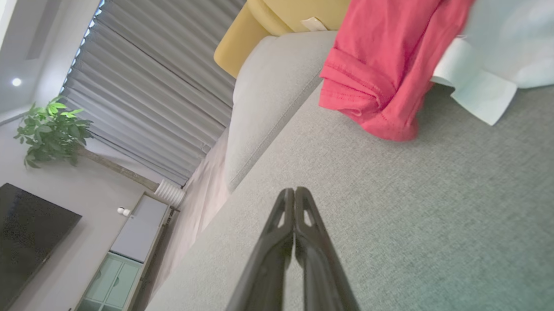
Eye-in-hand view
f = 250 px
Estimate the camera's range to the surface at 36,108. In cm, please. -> 288.9 cm.
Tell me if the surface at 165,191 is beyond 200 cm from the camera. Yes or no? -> Yes.
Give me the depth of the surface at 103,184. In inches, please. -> 124.5 in.
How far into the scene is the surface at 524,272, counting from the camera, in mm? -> 95 mm.
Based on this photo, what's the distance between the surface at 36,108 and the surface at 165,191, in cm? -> 166.6 cm.
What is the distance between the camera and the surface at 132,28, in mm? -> 3323 mm.
